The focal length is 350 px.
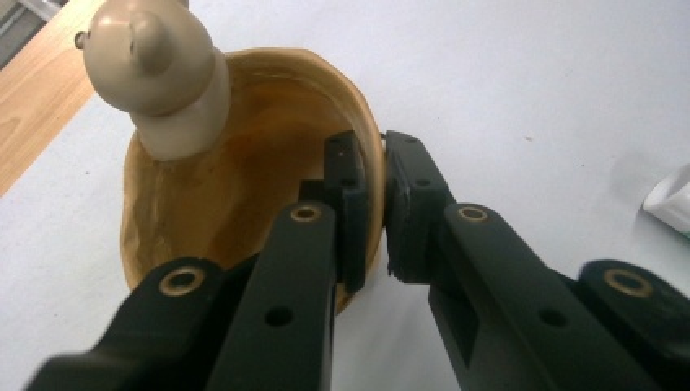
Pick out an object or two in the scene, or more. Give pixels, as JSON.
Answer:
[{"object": "figurine", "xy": [158, 74]}]

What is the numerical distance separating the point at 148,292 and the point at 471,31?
18.3 centimetres

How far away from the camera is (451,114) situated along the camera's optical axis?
16.8 centimetres

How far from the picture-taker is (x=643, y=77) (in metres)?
0.162

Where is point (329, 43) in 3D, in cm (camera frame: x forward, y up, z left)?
(18.8, 8.1, 0.8)

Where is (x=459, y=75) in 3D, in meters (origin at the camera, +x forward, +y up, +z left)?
(0.173, 0.059, -0.056)

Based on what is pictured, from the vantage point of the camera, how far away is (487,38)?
0.579 ft

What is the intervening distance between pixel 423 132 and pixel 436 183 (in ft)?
0.282

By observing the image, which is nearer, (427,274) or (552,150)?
(427,274)

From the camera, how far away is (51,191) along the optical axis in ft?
0.606

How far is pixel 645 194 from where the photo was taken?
14.8cm

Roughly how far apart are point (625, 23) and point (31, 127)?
33.9 cm

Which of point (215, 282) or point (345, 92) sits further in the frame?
point (345, 92)

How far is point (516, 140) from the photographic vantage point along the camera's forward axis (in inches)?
6.34

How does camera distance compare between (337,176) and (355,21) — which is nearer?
(337,176)

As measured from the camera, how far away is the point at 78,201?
0.594 feet

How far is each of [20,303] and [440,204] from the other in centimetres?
20.5

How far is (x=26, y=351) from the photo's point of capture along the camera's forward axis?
16.3cm
